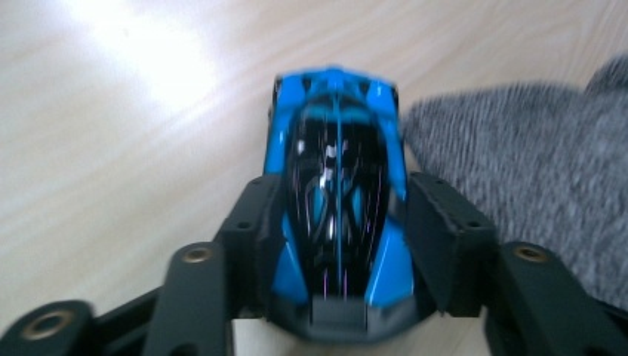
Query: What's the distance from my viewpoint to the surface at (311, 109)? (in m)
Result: Maybe 0.147 meters.
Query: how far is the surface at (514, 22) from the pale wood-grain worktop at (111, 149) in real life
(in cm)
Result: About 30.3 centimeters apart.
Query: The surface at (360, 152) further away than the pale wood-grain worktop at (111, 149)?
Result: no
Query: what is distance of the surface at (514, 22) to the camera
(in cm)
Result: Looks like 25.7 centimeters.
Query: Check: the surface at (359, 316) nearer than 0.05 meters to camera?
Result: no
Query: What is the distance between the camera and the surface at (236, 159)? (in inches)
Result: Roughly 6.6 inches from the viewpoint.
